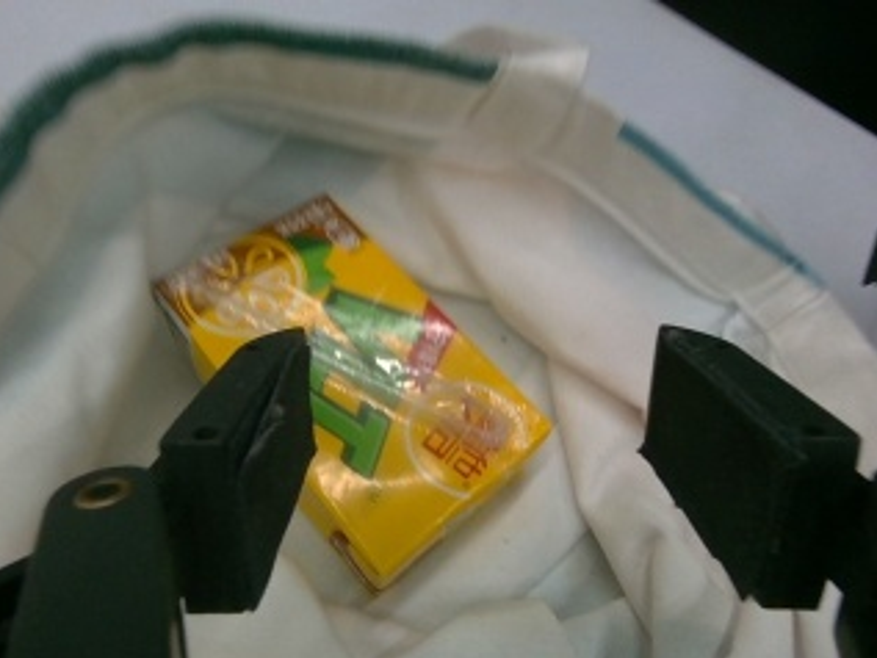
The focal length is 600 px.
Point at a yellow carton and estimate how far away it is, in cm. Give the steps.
Pixel: (430, 427)
Edge pixels: (231, 245), (465, 510)
Size in the image = √((465 - 231)² + (510 - 245)²) = 354 px
Actual size ≈ 10.4 cm
Depth = focal length × actual size / size in the image = 600 × 10.4 / 354 = 17.6 cm
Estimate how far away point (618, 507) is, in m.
0.188
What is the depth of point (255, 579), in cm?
7.4
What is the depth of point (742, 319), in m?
0.212
